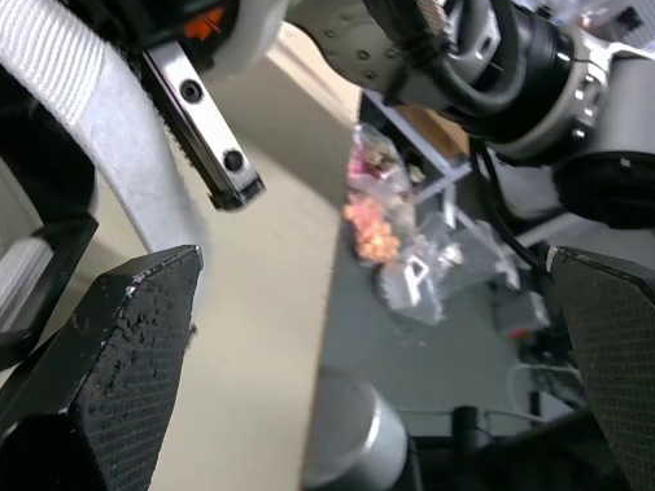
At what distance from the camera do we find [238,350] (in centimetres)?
16.9

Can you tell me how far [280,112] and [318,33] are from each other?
59 millimetres

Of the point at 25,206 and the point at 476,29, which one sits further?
the point at 476,29

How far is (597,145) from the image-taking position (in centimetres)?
22.0

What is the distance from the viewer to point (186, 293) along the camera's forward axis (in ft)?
0.319

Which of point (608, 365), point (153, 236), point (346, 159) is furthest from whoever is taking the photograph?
point (346, 159)

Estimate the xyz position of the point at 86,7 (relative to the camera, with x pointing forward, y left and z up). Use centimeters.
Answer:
(10.6, 5.1, 5.1)

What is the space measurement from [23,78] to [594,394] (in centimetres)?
10.9

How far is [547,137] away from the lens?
22.1cm

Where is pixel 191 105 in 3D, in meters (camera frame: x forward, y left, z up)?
(0.128, 0.034, 0.035)

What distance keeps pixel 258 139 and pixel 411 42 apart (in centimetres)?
12.8

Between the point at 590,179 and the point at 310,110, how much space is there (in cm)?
14.0

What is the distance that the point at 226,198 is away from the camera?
13.7cm

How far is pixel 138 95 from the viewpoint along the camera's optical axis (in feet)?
0.365

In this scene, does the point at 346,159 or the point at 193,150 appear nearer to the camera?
the point at 193,150

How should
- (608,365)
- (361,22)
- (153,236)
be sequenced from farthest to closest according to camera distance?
(361,22), (153,236), (608,365)

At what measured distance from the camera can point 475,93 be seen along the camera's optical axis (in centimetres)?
12.2

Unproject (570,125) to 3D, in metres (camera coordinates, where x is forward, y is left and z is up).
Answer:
(0.218, -0.105, 0.052)

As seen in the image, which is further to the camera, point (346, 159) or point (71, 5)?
point (346, 159)

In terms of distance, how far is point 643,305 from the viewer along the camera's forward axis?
0.239ft

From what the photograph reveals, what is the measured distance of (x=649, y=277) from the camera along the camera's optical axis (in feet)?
0.245

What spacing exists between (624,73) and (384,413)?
0.225 meters
